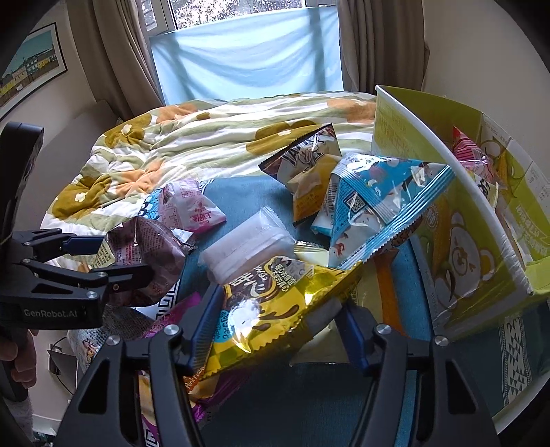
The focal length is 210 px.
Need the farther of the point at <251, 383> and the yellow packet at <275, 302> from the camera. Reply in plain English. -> Between the point at <251, 383> and the yellow packet at <275, 302>, the one lying at greater depth is the point at <251, 383>.
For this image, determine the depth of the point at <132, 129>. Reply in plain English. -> The distance between the lens and the point at <132, 129> is 83.2 cm.
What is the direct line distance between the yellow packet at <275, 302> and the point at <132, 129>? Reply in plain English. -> The real-world distance between the yellow packet at <275, 302> and the point at <132, 129> is approximately 122.2 cm.
